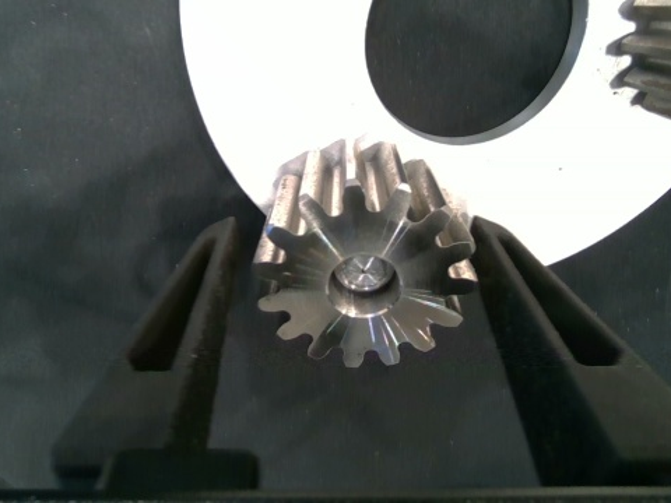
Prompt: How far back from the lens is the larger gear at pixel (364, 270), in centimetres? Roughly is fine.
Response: 11

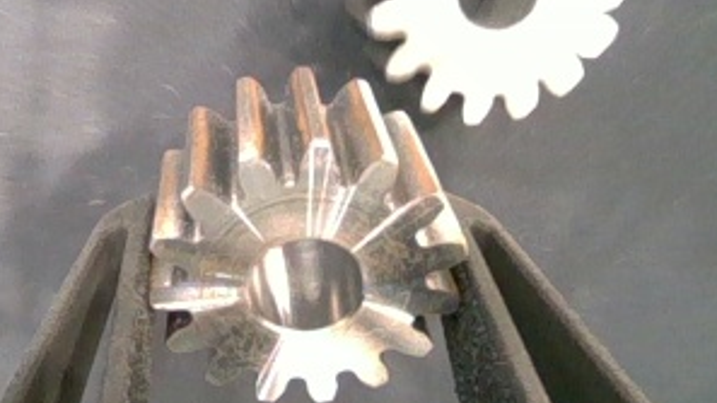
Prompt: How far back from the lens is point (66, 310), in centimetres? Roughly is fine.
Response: 9

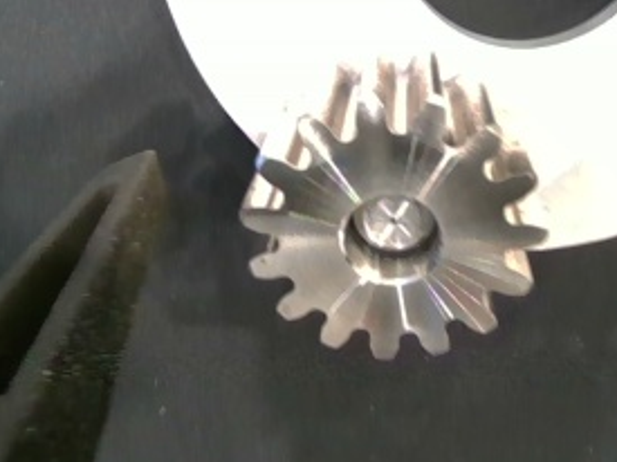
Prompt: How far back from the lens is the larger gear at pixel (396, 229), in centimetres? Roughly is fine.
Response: 11

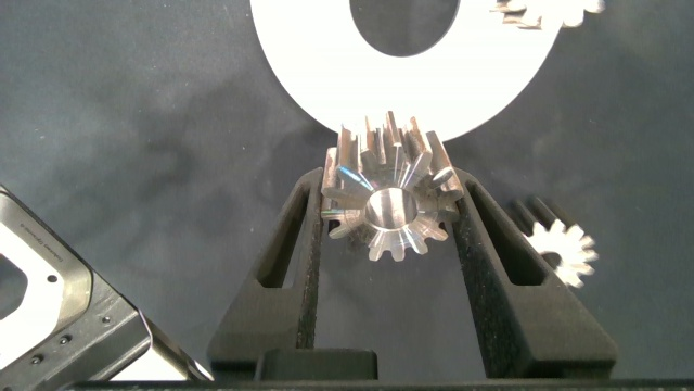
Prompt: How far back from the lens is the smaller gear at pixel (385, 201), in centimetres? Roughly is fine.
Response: 10

